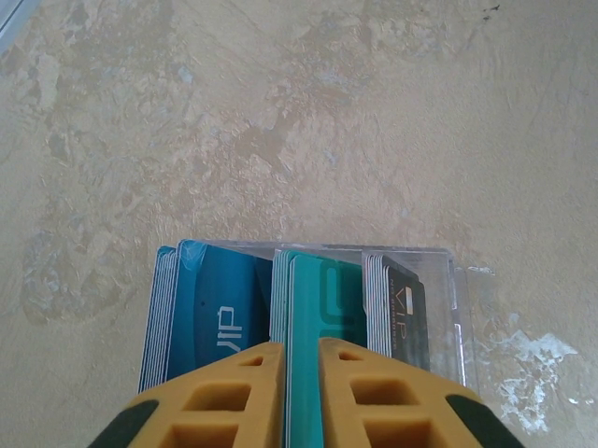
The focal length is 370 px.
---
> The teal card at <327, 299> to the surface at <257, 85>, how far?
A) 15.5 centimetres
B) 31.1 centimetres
A)
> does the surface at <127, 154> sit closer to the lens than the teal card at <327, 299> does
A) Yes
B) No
B)
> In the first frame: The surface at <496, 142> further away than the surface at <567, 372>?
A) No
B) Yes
B)
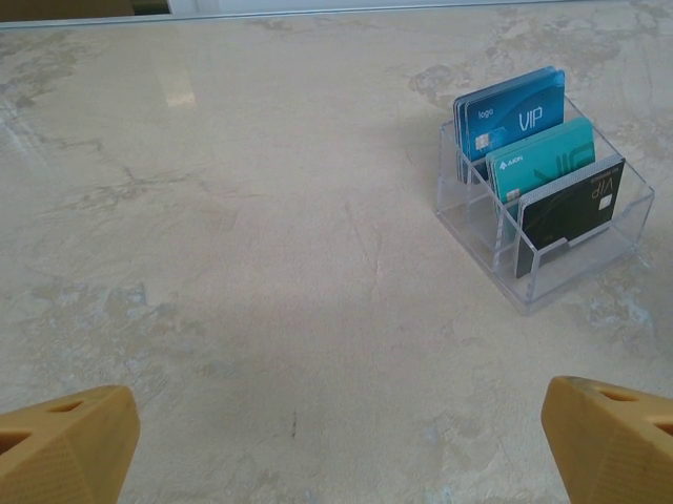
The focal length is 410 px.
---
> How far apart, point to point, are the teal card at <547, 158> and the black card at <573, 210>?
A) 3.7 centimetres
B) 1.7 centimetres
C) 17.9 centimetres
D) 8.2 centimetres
A)
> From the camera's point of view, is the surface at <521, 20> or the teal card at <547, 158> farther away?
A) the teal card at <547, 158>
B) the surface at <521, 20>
B)
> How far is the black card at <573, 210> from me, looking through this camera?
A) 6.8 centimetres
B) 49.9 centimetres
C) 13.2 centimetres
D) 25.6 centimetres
D)
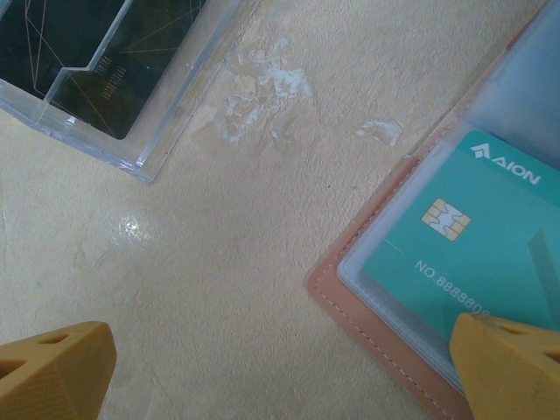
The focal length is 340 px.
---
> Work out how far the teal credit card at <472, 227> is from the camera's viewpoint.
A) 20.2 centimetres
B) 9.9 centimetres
B)
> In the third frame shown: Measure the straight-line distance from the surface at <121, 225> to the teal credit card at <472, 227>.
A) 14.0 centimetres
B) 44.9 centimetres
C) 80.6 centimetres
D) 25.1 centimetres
A)
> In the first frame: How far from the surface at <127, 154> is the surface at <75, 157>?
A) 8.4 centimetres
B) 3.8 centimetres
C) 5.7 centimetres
B)
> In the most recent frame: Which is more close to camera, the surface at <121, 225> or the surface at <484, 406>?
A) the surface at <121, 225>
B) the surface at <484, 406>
B)
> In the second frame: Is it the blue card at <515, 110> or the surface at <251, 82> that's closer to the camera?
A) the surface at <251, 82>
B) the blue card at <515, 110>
B)
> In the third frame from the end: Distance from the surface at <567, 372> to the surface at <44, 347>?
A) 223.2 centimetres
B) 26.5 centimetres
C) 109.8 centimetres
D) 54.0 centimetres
B)
